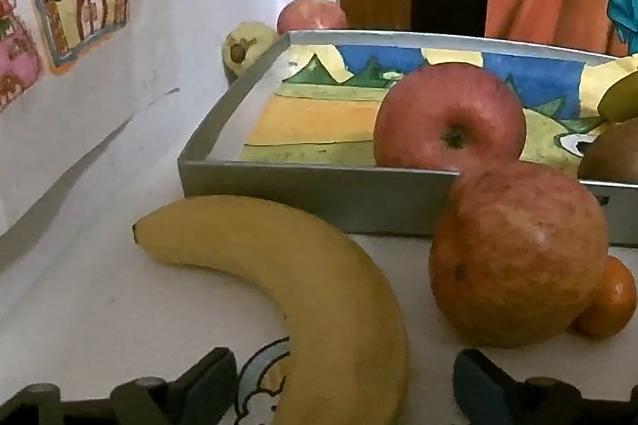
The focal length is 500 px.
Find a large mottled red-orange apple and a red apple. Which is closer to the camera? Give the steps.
Large mottled red-orange apple: pixel (520, 235), depth: about 13.8 cm
Red apple: pixel (449, 114), depth: about 20.2 cm
Comparison: 13.8 < 20.2
Answer: large mottled red-orange apple
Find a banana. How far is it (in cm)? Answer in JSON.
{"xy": [346, 383], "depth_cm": 13.4}
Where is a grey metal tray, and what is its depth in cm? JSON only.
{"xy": [353, 199], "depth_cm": 21.5}
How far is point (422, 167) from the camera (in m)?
0.208
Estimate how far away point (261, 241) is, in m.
0.187
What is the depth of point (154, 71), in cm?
29.1
